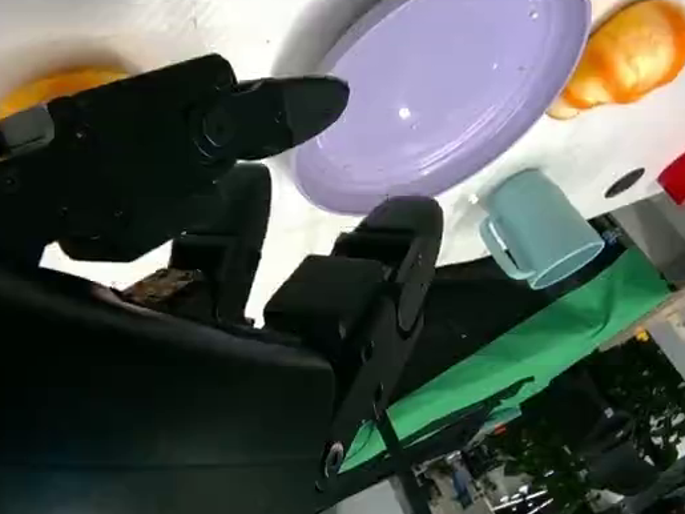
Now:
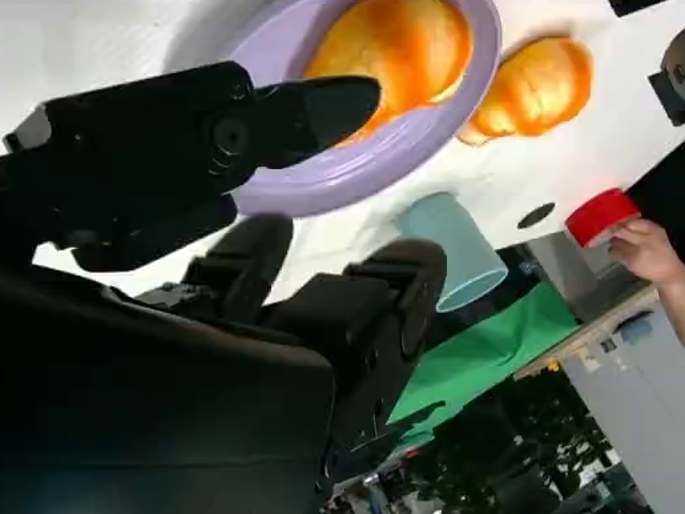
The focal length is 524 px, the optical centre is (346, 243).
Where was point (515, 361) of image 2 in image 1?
[604, 333]
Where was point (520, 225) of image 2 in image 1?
[608, 194]
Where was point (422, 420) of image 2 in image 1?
[509, 396]
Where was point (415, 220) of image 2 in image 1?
[502, 200]
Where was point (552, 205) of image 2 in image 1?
[642, 170]
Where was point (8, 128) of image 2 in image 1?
hidden
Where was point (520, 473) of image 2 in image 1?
[614, 446]
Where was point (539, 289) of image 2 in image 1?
[626, 257]
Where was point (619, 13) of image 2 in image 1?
out of view
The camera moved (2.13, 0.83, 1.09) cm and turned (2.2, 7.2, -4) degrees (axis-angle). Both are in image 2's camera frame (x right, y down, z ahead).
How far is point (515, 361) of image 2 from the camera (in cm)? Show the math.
Match in image 1: (604, 333)
Lens distortion: small
Corrected for the turn = (604, 333) rotated by (-2.2, -7.2, 4) degrees = (521, 364)
Disparity in x = 521 - 515 = 6 px, too small to triangulate
Depth by eye: about 114.0 cm
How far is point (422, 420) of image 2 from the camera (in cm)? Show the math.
Match in image 1: (509, 396)
Lens distortion: small
Corrected for the turn = (509, 396) rotated by (-2.2, -7.2, 4) degrees = (429, 422)
Disparity in x = 429 - 422 = 7 px, too small to triangulate
Depth by eye: about 122.2 cm
